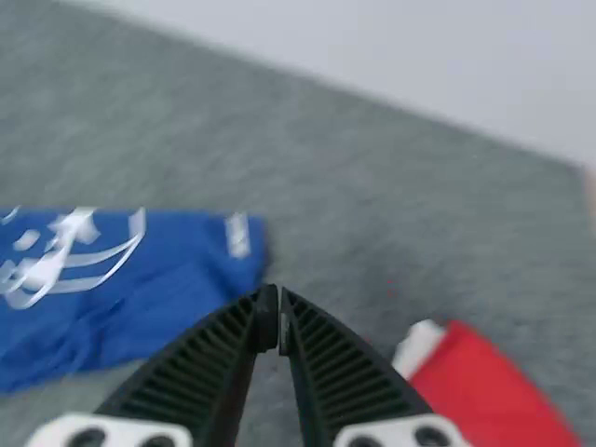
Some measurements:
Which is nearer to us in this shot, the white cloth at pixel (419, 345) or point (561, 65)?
white cloth at pixel (419, 345)

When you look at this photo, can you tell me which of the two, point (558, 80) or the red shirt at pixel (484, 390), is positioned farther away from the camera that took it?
point (558, 80)

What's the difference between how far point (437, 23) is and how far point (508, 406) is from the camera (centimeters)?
9.5

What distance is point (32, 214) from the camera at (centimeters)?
34.6

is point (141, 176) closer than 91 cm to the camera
Yes.

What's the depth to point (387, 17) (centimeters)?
41.6

